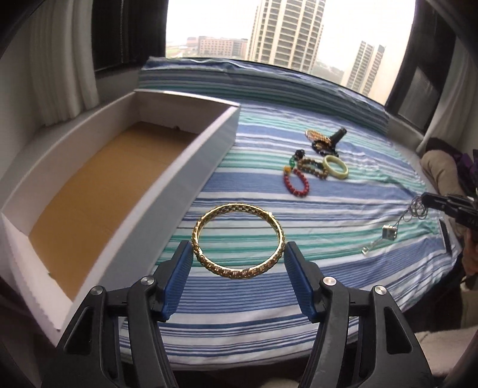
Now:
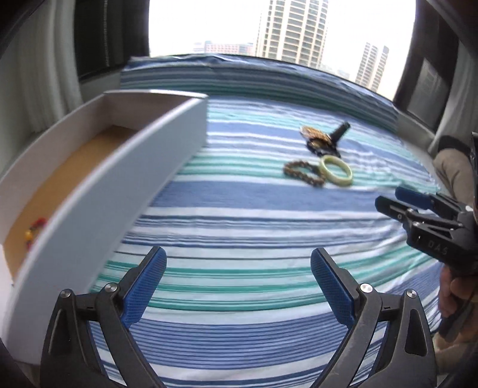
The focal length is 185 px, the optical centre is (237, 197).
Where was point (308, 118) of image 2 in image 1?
[311, 122]
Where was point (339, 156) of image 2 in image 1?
[337, 155]
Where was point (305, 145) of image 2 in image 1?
[310, 146]
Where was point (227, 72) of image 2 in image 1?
[241, 78]
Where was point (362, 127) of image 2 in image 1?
[356, 130]
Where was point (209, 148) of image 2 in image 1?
[238, 146]
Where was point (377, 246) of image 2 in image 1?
[368, 223]
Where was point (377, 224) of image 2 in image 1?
[368, 208]
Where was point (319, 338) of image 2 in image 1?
hidden
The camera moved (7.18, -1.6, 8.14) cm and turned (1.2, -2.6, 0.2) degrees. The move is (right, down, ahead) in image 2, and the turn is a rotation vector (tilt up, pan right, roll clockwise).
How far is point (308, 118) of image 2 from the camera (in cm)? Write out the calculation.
Same point in image 1: (311, 122)
Lens distortion: too large to triangulate
Depth ≈ 48.9 cm
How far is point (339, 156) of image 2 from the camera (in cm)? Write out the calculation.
Same point in image 1: (337, 155)
Lens distortion: too large to triangulate
Depth ≈ 35.7 cm
